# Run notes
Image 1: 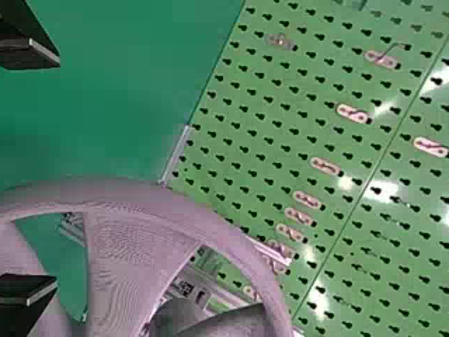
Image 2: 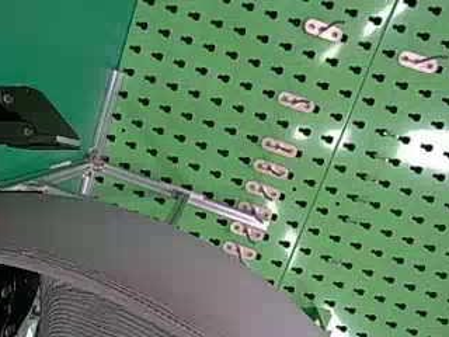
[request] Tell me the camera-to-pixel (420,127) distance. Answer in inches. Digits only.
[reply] 25.8
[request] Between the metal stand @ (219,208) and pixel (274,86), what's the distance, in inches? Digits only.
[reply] 11.1
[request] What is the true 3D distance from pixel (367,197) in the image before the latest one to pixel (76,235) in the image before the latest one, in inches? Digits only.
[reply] 27.1
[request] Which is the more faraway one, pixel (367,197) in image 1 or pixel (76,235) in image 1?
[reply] pixel (367,197) in image 1
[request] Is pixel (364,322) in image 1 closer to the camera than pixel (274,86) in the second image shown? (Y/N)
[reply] N
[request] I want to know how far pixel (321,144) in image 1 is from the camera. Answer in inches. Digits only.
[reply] 32.1
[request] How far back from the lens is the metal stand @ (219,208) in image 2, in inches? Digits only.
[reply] 26.0
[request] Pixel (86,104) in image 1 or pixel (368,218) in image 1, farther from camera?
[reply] pixel (368,218) in image 1
